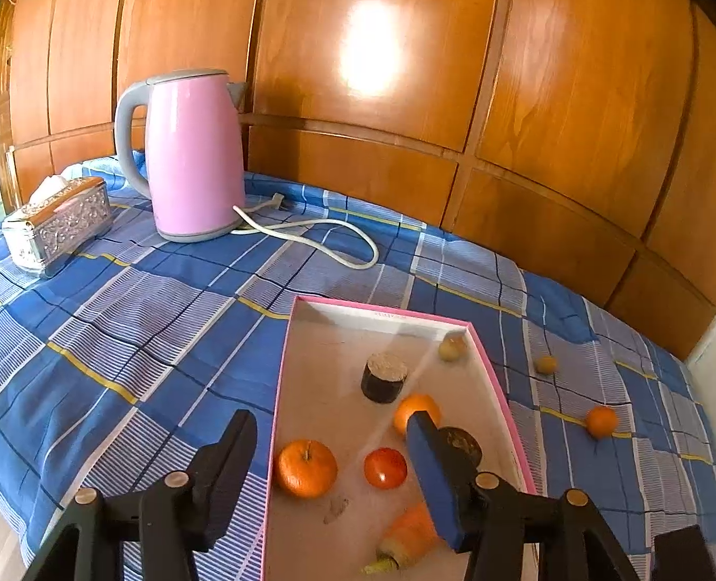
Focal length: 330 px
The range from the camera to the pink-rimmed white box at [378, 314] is 31.0 cm.
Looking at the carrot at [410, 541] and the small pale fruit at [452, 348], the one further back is the small pale fruit.
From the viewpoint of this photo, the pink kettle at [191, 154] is 34.4 cm away.
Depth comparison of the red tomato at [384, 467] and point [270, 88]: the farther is point [270, 88].
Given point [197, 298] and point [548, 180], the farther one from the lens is point [548, 180].
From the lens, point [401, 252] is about 46.4 cm away.
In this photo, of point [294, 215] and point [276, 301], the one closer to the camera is point [276, 301].
